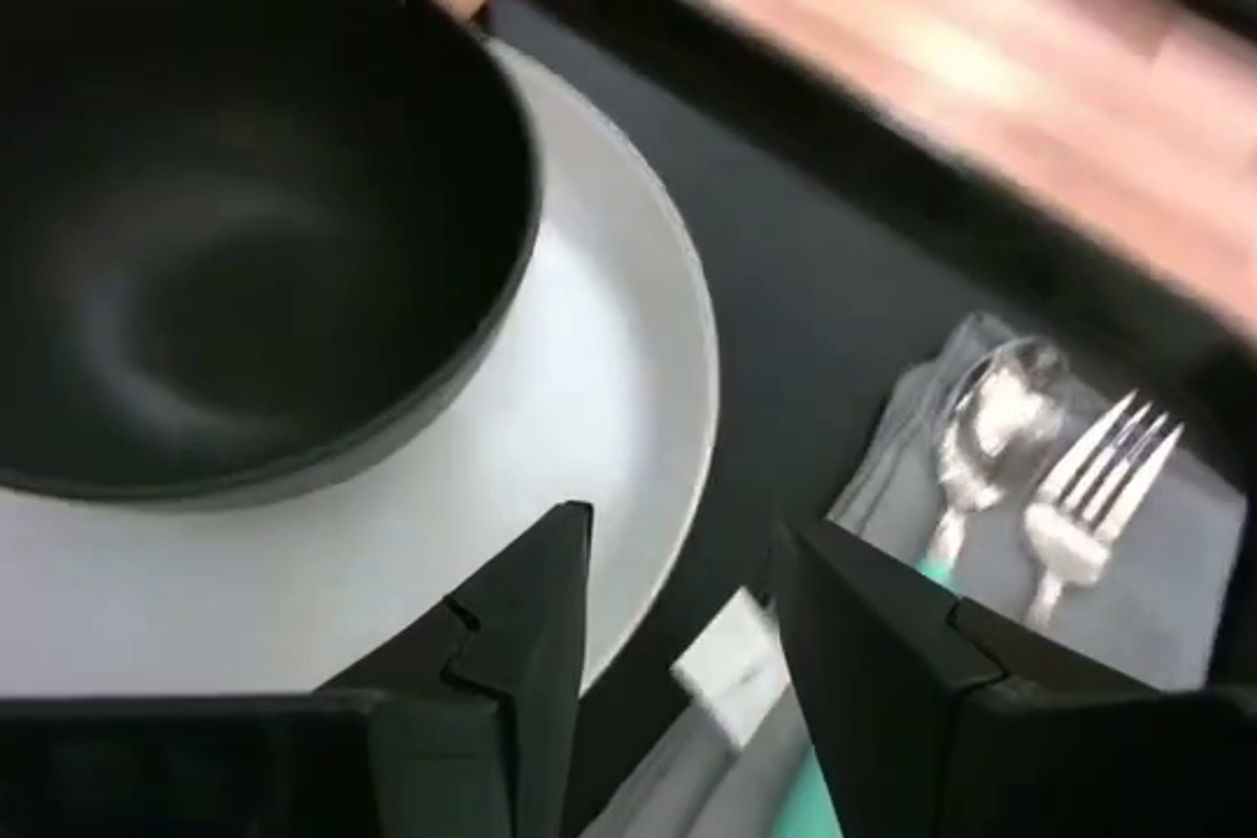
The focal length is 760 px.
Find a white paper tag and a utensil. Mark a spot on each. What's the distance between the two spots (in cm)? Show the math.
White paper tag: pixel (729, 671), depth ≈ 19.2 cm
Utensil: pixel (1097, 485), depth ≈ 24.6 cm
Offset across the image ≈ 13.5 cm
Depth offset = 24.6 - 19.2 = 5.4 cm
Straight-line distance = sqrt(offset across the image^2 + depth offset^2) = sqrt(13.5^2 + 5.4^2) = 14.5 cm
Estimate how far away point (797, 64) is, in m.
0.29
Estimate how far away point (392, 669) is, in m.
0.06
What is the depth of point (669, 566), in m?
0.20
